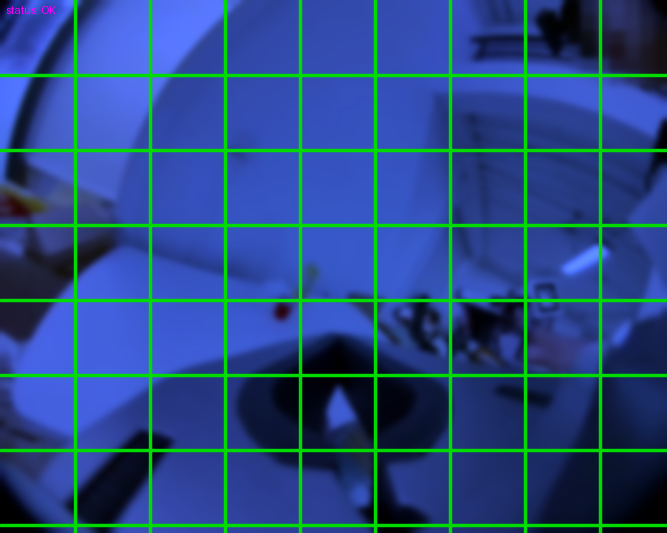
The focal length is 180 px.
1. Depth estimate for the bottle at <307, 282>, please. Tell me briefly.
Approximately 749 millimeters.
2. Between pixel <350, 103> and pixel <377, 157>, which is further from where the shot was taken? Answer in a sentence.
Pixel <377, 157> is deeper.
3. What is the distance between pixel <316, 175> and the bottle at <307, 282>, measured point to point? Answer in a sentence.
That's roughly 495 millimeters.
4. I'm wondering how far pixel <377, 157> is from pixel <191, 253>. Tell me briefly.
Close to 1056 millimeters.
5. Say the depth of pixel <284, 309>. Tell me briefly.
Maybe 589 millimeters.
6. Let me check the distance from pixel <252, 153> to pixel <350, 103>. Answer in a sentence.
They're about 525 millimeters apart.
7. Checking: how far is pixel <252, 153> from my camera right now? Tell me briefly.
Roughly 573 millimeters.
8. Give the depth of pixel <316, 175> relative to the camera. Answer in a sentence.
Pixel <316, 175> sits about 763 millimeters away.
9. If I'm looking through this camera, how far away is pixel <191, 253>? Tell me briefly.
625 millimeters from the camera.
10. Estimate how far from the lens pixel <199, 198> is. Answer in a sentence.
Its depth is about 548 millimeters.
